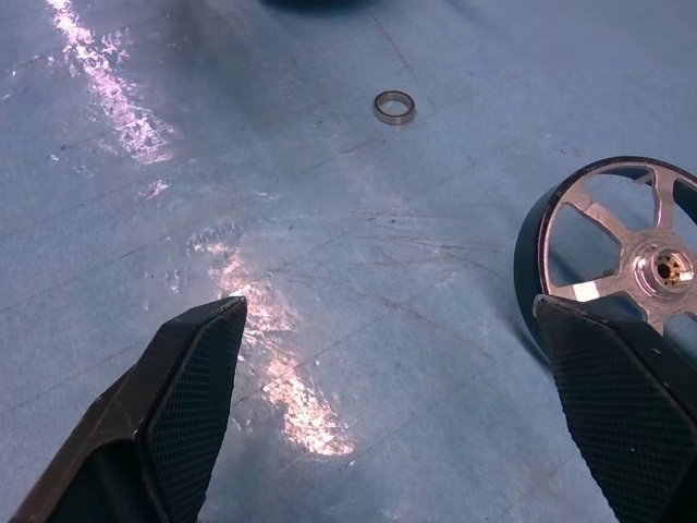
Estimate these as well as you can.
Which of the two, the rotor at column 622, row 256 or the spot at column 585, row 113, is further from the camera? spot at column 585, row 113
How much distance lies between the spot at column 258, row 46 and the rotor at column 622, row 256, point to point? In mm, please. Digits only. 207
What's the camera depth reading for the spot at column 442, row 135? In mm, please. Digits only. 209
